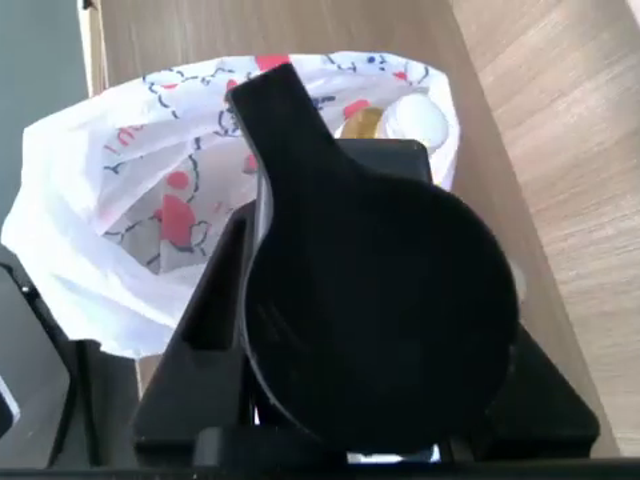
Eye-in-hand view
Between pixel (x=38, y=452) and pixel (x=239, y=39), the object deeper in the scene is pixel (x=38, y=452).
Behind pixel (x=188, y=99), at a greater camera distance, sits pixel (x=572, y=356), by 9.2 inches.
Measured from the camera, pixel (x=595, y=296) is 19.0 inches away.
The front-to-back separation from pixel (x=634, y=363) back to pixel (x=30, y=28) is 25.1 inches.
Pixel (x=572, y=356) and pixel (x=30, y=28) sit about 54.9 inches from each other.
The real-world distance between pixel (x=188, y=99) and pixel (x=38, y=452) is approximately 26.9 inches.
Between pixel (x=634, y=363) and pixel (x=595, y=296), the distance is 2.9 inches.
